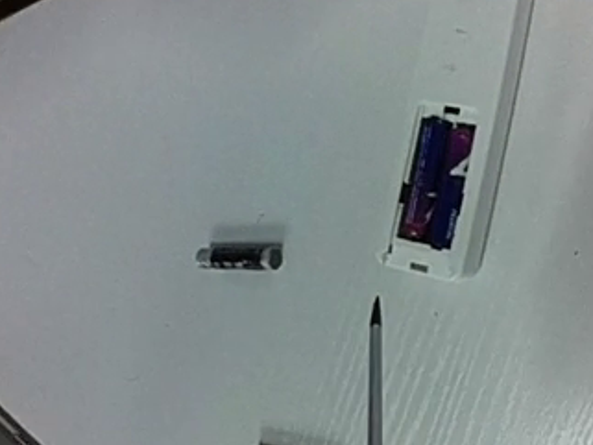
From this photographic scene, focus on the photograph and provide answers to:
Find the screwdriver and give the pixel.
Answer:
(375, 379)

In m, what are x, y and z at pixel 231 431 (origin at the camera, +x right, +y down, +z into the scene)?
(-0.032, 0.098, 0.291)

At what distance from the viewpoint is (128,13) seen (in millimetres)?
351

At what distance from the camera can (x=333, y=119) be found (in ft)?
0.887

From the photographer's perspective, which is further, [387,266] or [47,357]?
[47,357]

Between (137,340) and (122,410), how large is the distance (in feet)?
0.141

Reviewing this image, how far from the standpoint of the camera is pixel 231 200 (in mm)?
298

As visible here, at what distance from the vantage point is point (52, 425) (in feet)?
1.217

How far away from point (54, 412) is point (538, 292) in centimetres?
30.0

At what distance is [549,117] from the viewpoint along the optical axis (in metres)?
0.220

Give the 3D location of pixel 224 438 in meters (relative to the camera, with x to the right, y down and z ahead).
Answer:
(-0.036, 0.103, 0.293)

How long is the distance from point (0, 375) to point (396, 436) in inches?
11.74

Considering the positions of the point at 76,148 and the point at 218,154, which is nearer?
the point at 218,154

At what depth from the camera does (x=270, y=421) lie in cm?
27.9

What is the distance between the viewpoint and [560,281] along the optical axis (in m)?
0.214

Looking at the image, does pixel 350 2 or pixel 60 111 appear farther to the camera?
pixel 60 111

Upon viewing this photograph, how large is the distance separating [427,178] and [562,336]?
0.076 meters

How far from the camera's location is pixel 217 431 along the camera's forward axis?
29.6 cm
